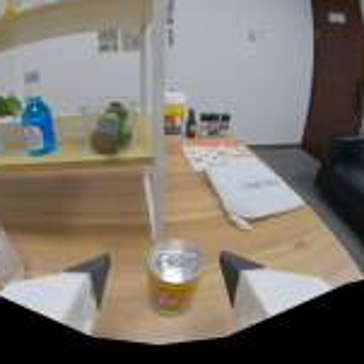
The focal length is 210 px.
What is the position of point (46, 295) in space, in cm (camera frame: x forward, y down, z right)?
(6.5, 5.0, -5.4)

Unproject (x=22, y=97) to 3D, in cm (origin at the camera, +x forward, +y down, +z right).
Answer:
(151.6, -79.8, -156.7)

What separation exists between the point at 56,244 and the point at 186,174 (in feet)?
1.07

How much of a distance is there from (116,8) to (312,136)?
9.829 feet

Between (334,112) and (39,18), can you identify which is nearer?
(39,18)

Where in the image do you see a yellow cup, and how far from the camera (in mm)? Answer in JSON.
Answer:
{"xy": [174, 114], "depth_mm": 635}

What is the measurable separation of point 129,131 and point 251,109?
2.31 m

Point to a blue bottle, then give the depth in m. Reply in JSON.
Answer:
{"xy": [37, 126], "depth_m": 0.186}

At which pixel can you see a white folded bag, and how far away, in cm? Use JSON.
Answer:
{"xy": [251, 189], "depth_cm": 43.0}

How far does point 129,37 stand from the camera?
1.52 m

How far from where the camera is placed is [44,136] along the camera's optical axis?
0.651ft

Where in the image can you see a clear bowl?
[109, 129]

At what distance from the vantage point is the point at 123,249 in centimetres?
30.4

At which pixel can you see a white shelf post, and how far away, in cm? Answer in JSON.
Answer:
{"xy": [158, 102], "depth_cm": 18.8}

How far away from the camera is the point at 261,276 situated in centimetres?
9.0

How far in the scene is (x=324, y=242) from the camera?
1.048ft

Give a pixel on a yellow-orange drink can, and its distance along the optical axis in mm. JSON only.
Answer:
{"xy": [177, 280], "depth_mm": 171}

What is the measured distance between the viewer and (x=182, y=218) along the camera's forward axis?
0.38 metres

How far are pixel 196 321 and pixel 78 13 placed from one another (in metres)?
0.37

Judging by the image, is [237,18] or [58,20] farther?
[237,18]

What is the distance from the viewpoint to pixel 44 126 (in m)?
0.19

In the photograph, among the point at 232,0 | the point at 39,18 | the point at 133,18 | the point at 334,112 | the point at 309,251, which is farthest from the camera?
the point at 334,112

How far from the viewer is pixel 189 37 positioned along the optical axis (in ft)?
5.41
